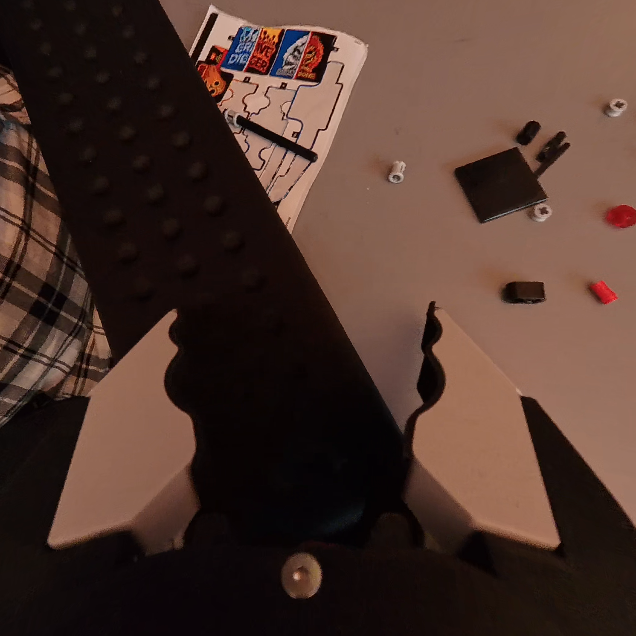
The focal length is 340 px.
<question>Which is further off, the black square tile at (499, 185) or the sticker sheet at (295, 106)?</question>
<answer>The sticker sheet</answer>
